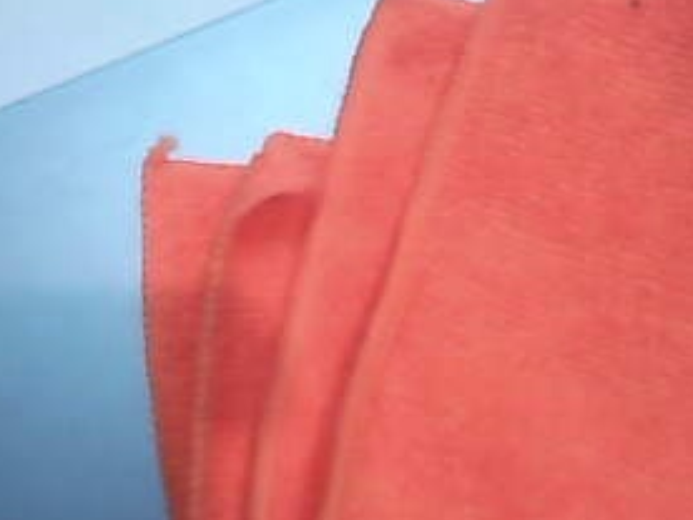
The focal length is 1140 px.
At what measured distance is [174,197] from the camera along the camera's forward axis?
0.239 metres

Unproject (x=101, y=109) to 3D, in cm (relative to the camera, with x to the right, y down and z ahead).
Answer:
(-5.6, -3.4, 25.4)

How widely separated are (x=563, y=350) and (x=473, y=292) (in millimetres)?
20

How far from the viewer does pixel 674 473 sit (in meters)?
0.210

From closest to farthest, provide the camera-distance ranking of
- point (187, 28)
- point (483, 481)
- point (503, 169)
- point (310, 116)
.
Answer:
point (483, 481) < point (503, 169) < point (310, 116) < point (187, 28)

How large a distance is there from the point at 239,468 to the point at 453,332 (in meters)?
0.047

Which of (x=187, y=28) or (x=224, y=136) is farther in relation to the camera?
(x=187, y=28)

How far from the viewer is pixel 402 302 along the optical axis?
0.213 m

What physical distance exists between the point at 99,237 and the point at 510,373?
0.095 metres

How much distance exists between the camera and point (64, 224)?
9.81 inches

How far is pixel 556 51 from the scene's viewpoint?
23.3 cm

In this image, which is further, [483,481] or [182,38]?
[182,38]

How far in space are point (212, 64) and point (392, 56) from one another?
1.71 inches

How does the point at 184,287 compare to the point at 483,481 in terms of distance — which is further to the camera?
the point at 184,287

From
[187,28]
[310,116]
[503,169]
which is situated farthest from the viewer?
[187,28]

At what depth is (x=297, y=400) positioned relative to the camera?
0.675 ft

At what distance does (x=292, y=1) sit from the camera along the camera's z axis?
25.7 centimetres

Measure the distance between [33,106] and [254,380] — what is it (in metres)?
0.089

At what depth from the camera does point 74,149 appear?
0.253 m

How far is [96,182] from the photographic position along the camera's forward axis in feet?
0.823

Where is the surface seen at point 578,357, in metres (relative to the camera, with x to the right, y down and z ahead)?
(0.043, 0.018, 0.218)

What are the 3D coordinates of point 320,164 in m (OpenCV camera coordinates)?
(-0.005, -0.019, 0.226)
